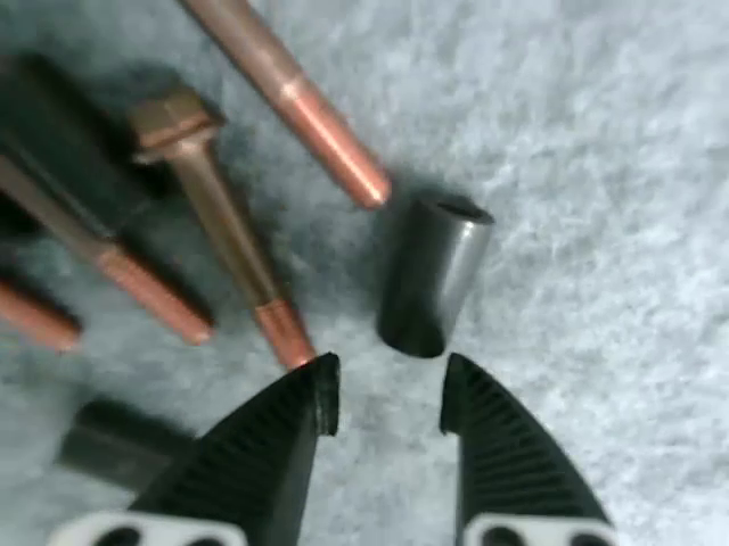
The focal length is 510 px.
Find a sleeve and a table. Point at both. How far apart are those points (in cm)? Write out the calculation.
Sleeve: at (432, 276), depth ≈ 10.6 cm
Table: at (605, 172), depth ≈ 10.9 cm
Difference in the image plane ≈ 4.3 cm
Depth difference = 10.9 - 10.6 = 0.3 cm
Distance = √(difference in the image plane² + depth difference²) = √(4.3² + 0.3²) = 4.3 cm
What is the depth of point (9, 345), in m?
0.13
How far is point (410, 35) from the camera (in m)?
0.10
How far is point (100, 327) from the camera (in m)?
0.13
